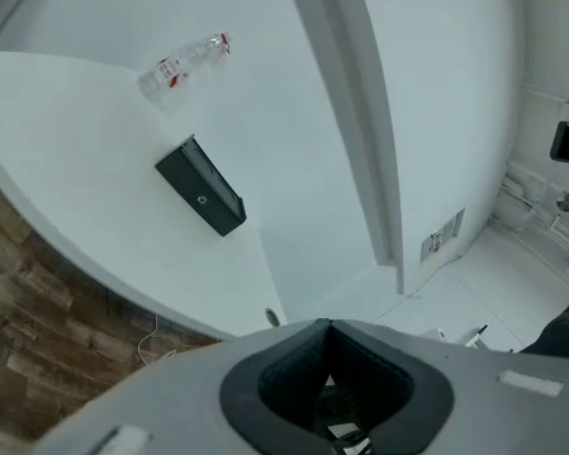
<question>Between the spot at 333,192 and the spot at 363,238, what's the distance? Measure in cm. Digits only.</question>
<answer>47.0</answer>
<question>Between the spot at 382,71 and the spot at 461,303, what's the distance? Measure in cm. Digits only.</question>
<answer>231.5</answer>
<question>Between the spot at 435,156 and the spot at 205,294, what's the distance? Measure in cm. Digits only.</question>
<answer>113.8</answer>
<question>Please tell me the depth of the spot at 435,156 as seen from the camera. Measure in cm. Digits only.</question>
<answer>77.7</answer>
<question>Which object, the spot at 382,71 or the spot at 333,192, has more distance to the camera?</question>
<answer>spot at 333,192</answer>
